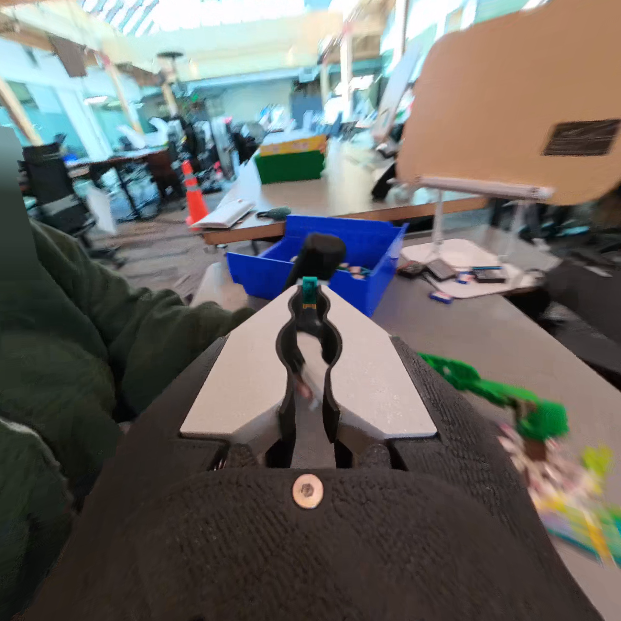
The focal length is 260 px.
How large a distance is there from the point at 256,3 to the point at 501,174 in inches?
263.05

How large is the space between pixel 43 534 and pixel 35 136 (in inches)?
289.08

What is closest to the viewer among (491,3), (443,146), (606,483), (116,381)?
(606,483)

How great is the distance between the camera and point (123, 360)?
35.0cm

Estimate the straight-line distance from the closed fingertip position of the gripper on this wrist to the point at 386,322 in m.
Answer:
0.31

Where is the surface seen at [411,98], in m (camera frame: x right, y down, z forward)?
(0.197, -0.411, 0.505)

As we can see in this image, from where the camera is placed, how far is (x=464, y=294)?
18.28 inches

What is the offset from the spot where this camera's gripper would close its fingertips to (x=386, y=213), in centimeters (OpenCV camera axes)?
(19.5, -23.3, 51.3)

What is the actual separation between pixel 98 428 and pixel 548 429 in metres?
0.43

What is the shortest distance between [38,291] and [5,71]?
7250mm

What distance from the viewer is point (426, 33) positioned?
4920 millimetres

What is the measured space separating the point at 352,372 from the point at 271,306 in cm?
4.9

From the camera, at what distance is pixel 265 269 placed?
0.46 metres

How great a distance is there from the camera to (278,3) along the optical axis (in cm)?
457.7

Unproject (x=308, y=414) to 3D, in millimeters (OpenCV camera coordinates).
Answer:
(-3, 127, 319)

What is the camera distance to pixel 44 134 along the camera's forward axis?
187.26 inches

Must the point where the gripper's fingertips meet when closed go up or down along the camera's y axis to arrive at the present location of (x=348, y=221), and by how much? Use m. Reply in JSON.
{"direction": "up", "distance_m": 0.175}

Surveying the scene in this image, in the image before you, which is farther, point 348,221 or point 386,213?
point 386,213

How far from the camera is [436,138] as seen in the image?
0.48m

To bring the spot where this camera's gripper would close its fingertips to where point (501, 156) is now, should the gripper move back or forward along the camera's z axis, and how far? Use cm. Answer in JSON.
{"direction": "forward", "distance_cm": 25.8}

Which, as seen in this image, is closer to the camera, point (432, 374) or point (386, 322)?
point (432, 374)

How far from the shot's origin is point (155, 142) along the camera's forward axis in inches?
189.13

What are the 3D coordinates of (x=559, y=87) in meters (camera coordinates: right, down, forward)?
(0.335, -0.299, 0.350)

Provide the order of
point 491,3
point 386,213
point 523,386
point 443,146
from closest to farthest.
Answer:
point 523,386 < point 443,146 < point 386,213 < point 491,3

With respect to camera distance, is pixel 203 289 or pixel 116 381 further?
pixel 203 289

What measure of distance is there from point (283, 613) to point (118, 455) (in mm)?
47

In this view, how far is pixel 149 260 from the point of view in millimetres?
2570
